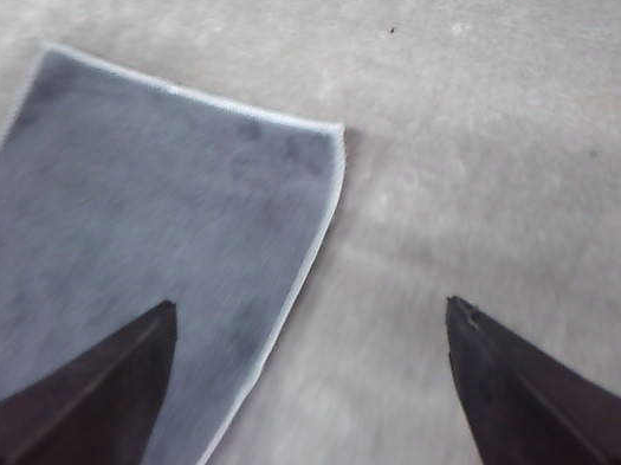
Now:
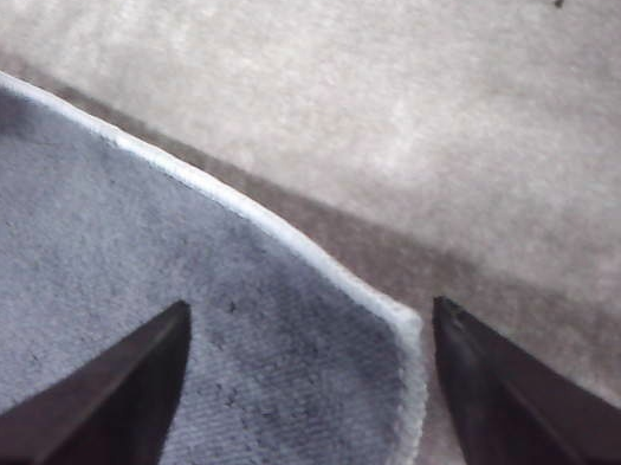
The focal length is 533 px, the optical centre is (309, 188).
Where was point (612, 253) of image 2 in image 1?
[411, 122]
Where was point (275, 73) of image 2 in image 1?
[261, 58]
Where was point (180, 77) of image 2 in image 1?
[204, 59]
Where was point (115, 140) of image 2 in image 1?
[166, 89]
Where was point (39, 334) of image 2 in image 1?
[117, 191]
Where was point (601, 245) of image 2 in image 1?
[408, 119]
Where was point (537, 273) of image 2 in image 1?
[384, 132]
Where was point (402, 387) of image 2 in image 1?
[330, 179]
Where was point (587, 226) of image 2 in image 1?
[403, 113]
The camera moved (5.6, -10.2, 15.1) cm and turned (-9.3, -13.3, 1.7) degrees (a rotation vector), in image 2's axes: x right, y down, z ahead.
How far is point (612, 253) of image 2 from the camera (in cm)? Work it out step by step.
Match in image 1: (411, 122)
Lens distortion: small
Corrected for the turn = (411, 122) rotated by (9.3, 13.3, -1.7) degrees = (551, 17)
Disparity in y = 17 - 253 = -236 px
Pixels from centre = 17 - 188 = -171 px
Depth = (focal length * move down - pixels from centre * move ahead) / disparity = (533 * (-10.2) - (-171) * 15.1) / (-236) = (-5436.6 - (-2582.1)) / (-236) = -2854.5 / (-236) = 12.1 cm
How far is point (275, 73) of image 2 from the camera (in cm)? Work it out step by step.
Match in image 1: (261, 58)
Lens distortion: small
Corrected for the turn = (261, 58) rotated by (9.3, 13.3, -1.7) degrees = (381, -40)
Disparity in y = -40 - 73 = -113 px
Pixels from centre = -40 - 188 = -228 px
Depth = (focal length * move down - pixels from centre * move ahead) / disparity = (533 * (-10.2) - (-228) * 15.1) / (-113) = (-5436.6 - (-3442.8)) / (-113) = -1993.8 / (-113) = 17.6 cm
